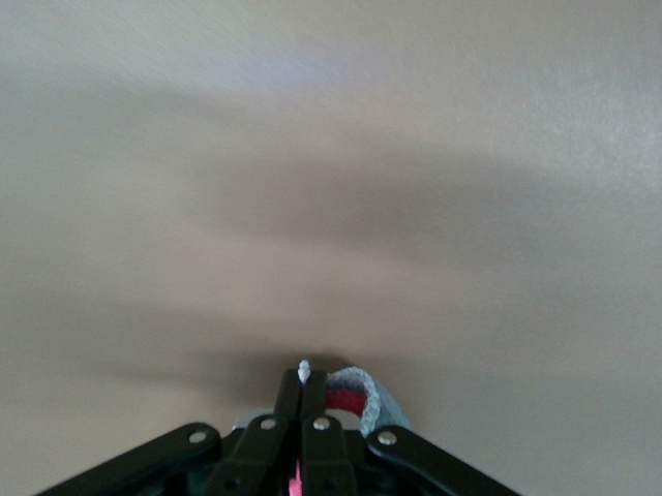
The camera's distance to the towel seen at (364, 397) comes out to 162 mm.
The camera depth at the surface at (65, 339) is 174 mm.
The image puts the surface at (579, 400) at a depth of 187 mm.
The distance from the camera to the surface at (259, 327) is 174 mm.
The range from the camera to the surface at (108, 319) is 171 mm.
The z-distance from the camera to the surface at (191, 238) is 162 mm.
